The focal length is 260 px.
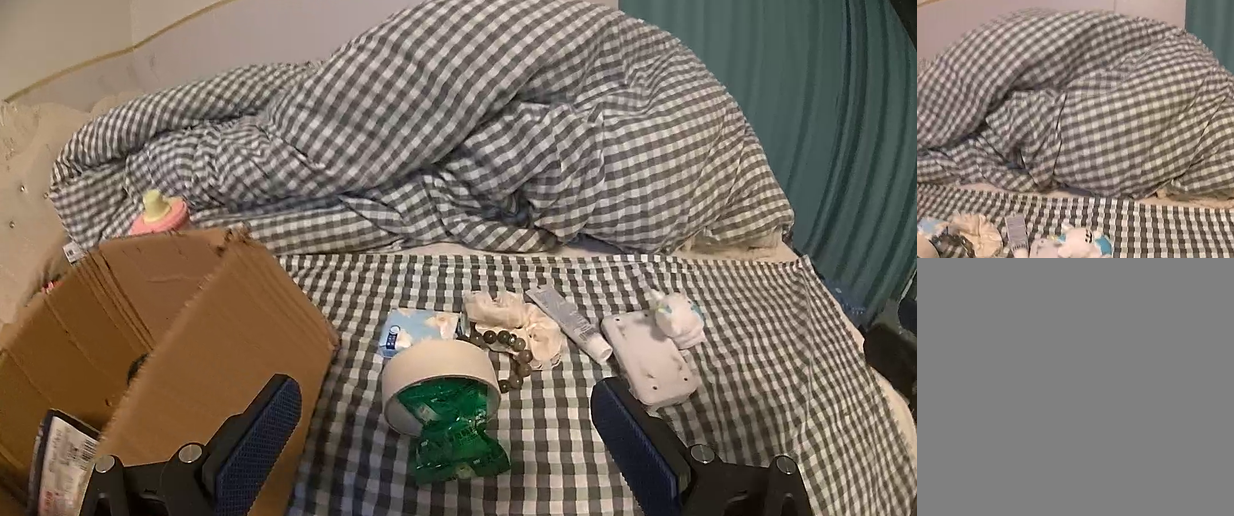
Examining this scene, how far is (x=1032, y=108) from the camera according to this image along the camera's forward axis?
434 millimetres

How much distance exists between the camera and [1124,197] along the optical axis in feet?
1.415

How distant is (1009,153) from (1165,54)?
13.39 inches

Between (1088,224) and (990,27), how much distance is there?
0.386 meters

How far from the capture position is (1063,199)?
0.435m

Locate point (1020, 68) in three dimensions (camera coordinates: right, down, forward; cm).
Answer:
(-9.2, -10.5, 43.2)

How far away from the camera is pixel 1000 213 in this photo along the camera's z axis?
41.6 centimetres

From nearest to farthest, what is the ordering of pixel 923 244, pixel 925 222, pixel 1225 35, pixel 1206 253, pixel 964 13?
pixel 923 244 → pixel 1206 253 → pixel 925 222 → pixel 1225 35 → pixel 964 13

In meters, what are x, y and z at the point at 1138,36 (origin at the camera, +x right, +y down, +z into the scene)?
(0.122, -0.189, 0.495)

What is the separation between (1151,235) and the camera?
34.7cm

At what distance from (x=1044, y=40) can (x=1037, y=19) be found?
54 mm

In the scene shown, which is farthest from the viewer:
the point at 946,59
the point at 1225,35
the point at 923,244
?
the point at 1225,35

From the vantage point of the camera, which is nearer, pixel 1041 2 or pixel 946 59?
pixel 946 59

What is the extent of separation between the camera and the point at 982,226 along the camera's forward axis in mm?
345

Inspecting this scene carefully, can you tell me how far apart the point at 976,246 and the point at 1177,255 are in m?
0.280

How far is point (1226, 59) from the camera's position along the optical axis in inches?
46.36

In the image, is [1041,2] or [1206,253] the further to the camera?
[1041,2]

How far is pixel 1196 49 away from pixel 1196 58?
0.042 metres

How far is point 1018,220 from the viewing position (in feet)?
1.292

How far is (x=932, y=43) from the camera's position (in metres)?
1.347

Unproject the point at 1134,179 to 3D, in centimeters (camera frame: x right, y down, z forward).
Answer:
(9.4, 7.9, 40.5)

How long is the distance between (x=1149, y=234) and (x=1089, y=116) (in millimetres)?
199

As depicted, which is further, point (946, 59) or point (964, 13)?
point (964, 13)
